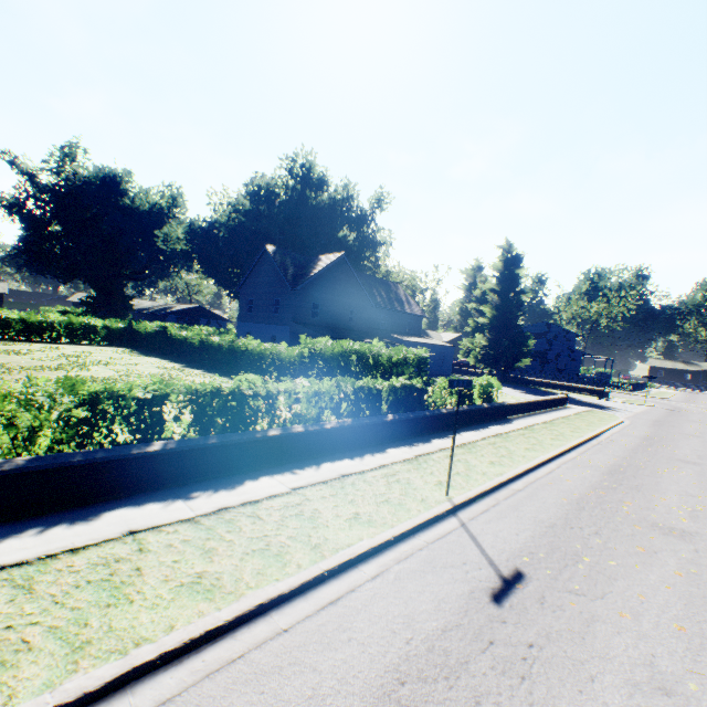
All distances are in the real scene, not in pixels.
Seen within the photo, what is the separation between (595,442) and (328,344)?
476 inches

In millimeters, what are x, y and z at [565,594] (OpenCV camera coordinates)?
(2810, 3206, 4695)

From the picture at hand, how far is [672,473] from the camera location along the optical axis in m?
11.0

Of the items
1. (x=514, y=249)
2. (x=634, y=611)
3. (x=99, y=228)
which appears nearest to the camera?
(x=634, y=611)

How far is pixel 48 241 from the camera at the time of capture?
185 ft

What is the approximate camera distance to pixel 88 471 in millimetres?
5523

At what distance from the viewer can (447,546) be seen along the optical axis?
18.3 feet

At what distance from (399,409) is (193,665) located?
31.1 feet

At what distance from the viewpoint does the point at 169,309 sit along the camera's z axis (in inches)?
2327

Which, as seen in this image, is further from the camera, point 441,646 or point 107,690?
point 441,646

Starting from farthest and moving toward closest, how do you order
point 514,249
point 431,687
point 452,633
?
point 514,249 → point 452,633 → point 431,687

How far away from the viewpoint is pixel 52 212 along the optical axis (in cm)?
5562

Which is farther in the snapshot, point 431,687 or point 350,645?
point 350,645

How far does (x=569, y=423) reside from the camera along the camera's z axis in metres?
17.2

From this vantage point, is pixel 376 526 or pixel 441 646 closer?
pixel 441 646

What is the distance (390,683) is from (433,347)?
37.3 metres

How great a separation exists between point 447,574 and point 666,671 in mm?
2298

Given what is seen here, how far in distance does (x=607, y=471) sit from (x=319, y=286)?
89.5 feet

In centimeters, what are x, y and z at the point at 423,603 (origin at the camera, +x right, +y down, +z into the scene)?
(85, 302, 426)

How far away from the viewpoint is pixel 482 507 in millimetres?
7098

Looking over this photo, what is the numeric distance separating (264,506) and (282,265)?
29.7 metres

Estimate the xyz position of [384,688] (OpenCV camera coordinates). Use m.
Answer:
(0.28, 3.00, 3.16)

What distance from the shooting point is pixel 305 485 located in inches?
274
